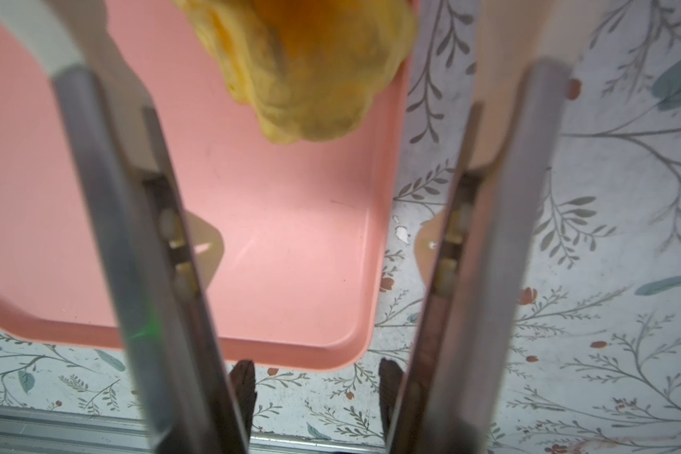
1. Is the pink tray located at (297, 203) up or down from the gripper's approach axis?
up
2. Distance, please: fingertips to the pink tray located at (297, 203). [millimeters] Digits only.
76
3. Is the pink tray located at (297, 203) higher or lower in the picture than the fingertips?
higher
